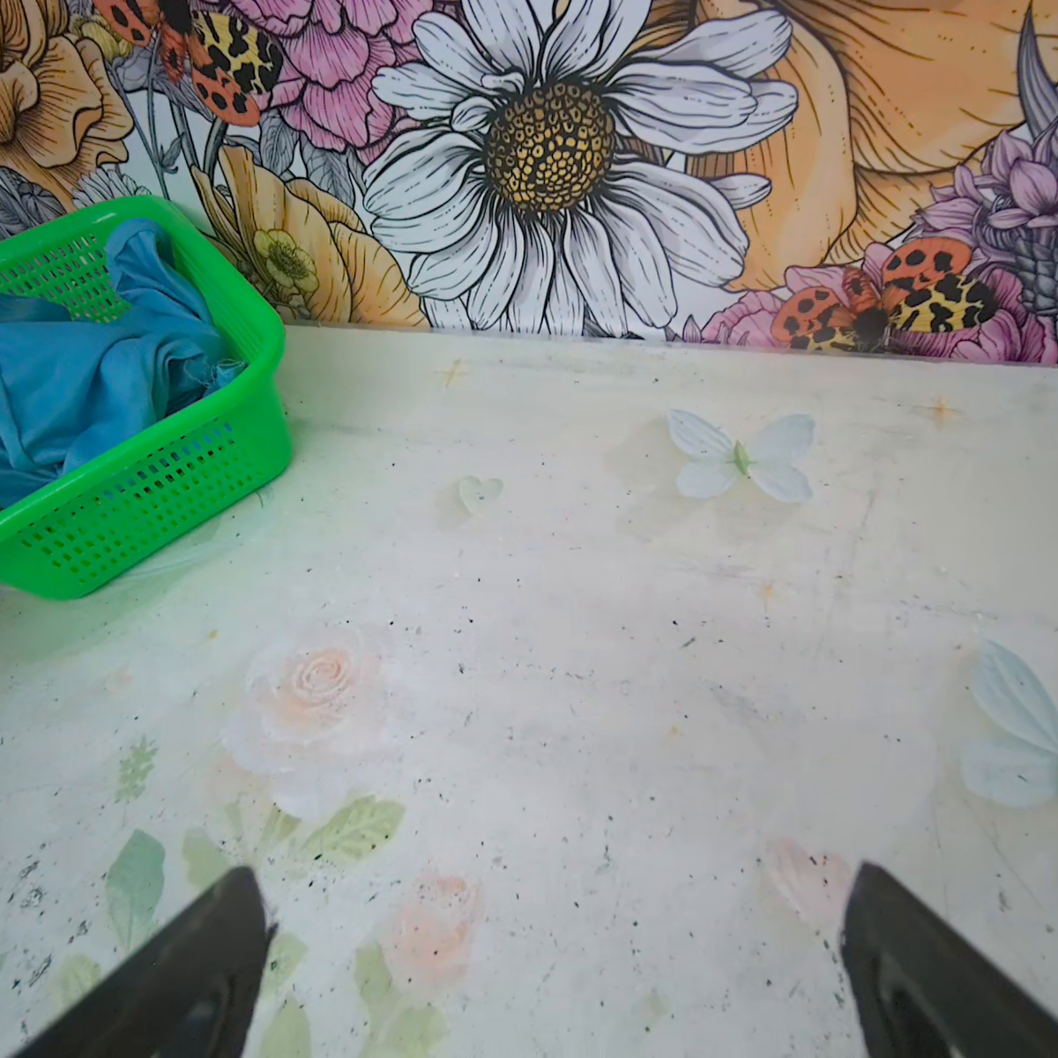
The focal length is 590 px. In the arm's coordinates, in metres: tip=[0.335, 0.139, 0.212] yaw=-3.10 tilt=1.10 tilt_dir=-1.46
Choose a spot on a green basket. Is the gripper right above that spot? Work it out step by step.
Green basket: at (67, 538)
Where the gripper would land: (608, 978)
Offset right in the image ≈ -0.321 m
Offset up in the image ≈ 0.217 m
Image right, in the arm's axes = (cos(yaw), sin(yaw)) = (cos(-3.10), sin(-3.10)) = (-0.999, -0.042)
Image up, in the arm's axes = (-sin(yaw), cos(yaw)) = (0.042, -0.999)
Move = offset right × image right + offset up × image up = -0.321 × (-0.999, -0.042) + 0.217 × (0.042, -0.999) = (0.330, -0.203) m
Goal = tip + move = (0.335, 0.139) + (0.330, -0.203) = (0.665, -0.064) m
Distance to move = √(0.330² + (-0.203)²) = 0.387 m
Lined up (within 0.02 m)? 0.387 ≥ 0.02, so no
